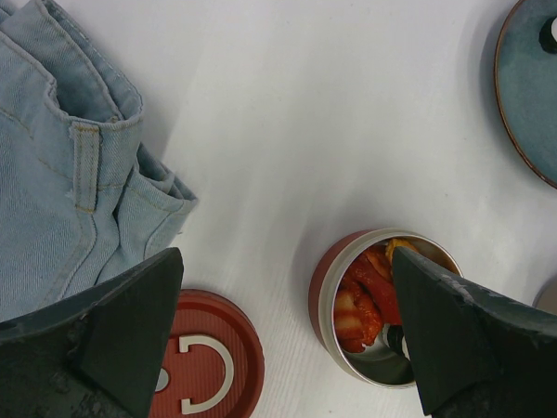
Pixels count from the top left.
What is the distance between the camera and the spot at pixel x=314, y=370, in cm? 29.1
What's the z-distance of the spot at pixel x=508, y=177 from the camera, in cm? 34.1
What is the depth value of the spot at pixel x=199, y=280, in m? 0.275
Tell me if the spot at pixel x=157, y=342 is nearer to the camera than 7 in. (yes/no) Yes.
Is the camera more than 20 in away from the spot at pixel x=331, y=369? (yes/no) No.
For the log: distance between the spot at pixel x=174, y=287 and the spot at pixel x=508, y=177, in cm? 33.6
